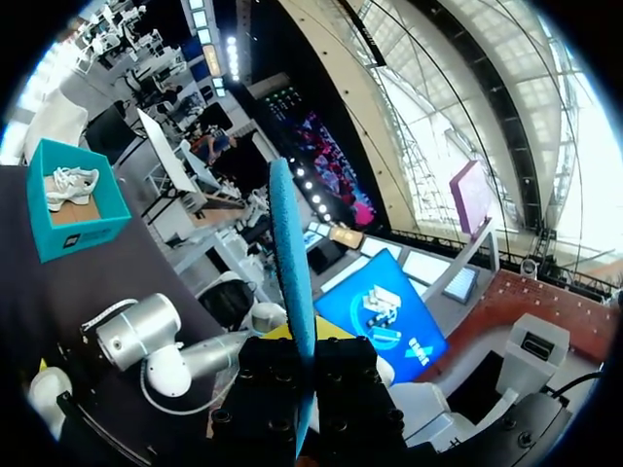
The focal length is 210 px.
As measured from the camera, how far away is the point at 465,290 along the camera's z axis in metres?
2.12

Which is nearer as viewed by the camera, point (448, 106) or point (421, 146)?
point (448, 106)

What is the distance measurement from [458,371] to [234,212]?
542.6 cm

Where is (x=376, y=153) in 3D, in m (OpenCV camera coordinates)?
(1.882, -2.408, 5.254)

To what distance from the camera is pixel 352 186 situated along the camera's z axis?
6.23m

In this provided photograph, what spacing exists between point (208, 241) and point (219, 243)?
0.378ft

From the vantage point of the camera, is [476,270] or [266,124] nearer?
[476,270]

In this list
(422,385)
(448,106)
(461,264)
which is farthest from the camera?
(448,106)

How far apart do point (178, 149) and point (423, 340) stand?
358.3 centimetres

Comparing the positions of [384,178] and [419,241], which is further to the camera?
[384,178]

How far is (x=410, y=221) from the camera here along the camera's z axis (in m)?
5.76

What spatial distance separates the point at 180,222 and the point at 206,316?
5.710ft

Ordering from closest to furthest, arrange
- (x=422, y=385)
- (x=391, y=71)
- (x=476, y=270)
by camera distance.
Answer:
(x=422, y=385)
(x=476, y=270)
(x=391, y=71)

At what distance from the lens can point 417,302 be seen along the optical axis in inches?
51.41

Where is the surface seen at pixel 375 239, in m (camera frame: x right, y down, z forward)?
(1.682, 0.034, 5.095)

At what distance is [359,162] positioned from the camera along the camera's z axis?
5.97 m

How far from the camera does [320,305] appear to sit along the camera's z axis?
132.2 centimetres

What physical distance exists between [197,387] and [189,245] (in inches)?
108.92

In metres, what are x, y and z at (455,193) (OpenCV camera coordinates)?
(1.395, -0.435, 1.583)

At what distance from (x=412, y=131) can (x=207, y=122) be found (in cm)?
622.6

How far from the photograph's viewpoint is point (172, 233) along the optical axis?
215.9 centimetres

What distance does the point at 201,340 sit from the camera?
0.70m

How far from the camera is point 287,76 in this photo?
520.2 centimetres
